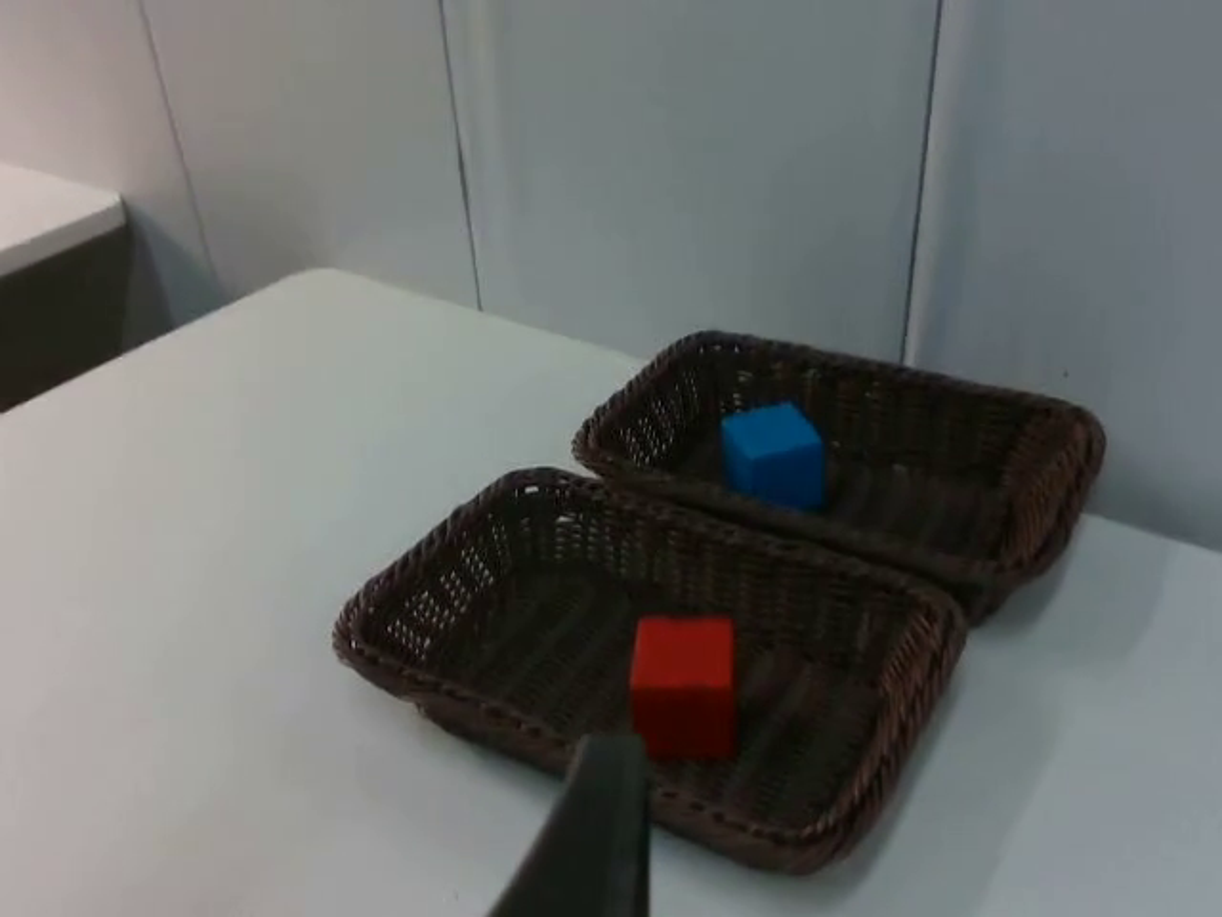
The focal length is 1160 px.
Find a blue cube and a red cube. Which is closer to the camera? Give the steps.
Blue cube: pixel (770, 444), depth ≈ 71.1 cm
Red cube: pixel (680, 692), depth ≈ 55.3 cm
Comparison: 55.3 < 71.1
Closer: red cube
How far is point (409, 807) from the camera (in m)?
0.583
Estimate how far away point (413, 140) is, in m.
0.988
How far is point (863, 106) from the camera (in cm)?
73.6
